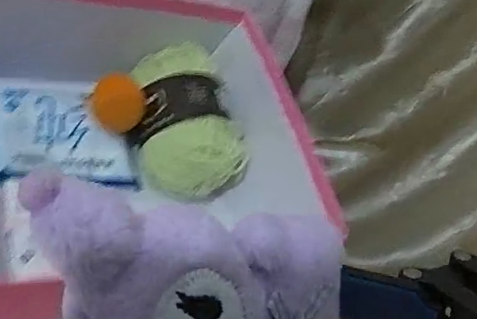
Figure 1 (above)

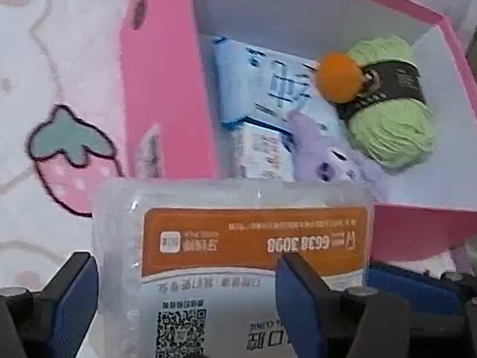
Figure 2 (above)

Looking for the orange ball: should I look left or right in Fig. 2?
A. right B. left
A.
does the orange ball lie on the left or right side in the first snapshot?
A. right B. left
B.
